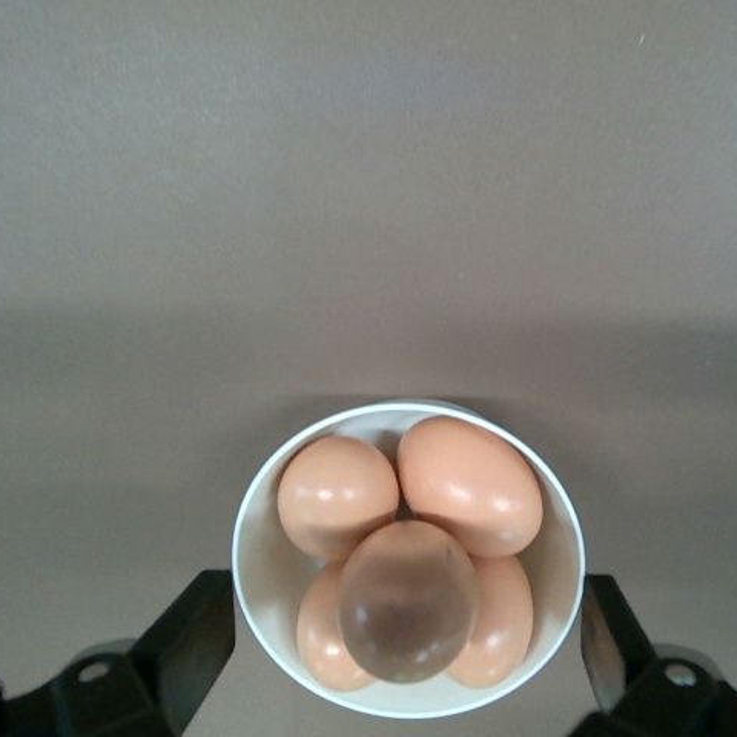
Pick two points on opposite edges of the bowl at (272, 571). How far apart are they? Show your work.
Physical size ≈ 11.8 cm
Edge pixels: (232, 558), (584, 558)
Size in the image = 584 - 232 = 352 px
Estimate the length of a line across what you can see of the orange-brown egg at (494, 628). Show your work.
Physical size ≈ 4.3 cm
Edge pixels: (481, 686), (512, 556)
Size in the image = √((512 - 481)² + (686 - 556)²) = 134 px
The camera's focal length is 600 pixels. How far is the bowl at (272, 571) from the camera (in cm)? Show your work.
Distance from the camera = focal length × physical size / size in the image = 600 × 11.8 / 352 = 20.1 cm
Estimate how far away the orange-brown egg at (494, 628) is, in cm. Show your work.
Distance from the camera = focal length × physical size / size in the image = 600 × 4.3 / 134 = 19.3 cm
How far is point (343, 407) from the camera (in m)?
0.23
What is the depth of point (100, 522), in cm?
24.5
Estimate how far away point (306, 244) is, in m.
0.22
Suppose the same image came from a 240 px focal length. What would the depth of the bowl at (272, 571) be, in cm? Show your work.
Distance from the camera = focal length × physical size / size in the image = 240 × 11.8 / 352 = 8.0 cm
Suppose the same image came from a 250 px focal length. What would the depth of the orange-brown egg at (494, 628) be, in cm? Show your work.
Distance from the camera = focal length × physical size / size in the image = 250 × 4.3 / 134 = 8.0 cm
